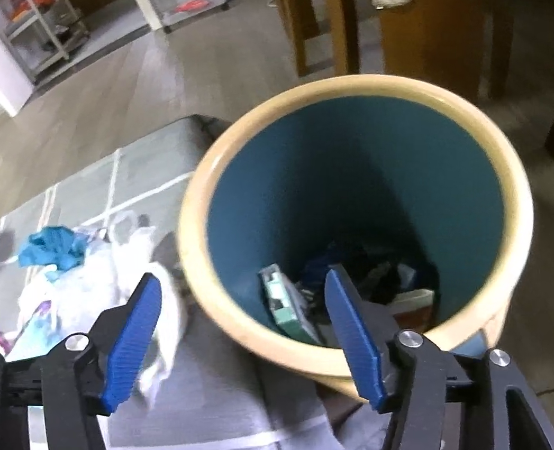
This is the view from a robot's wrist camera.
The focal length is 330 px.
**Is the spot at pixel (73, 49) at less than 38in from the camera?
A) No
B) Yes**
A) No

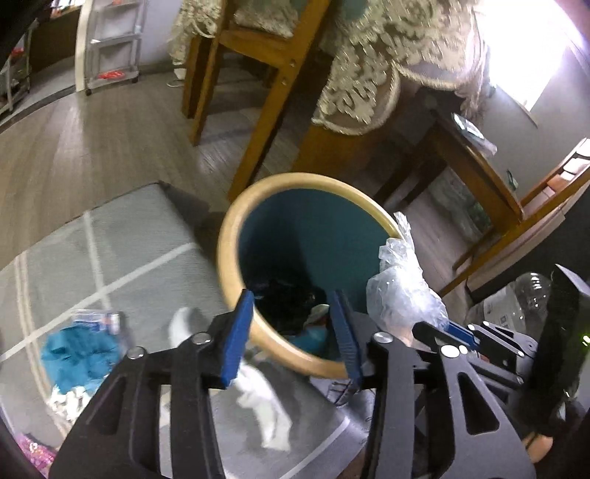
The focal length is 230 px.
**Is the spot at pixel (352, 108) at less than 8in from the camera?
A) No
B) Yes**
A) No

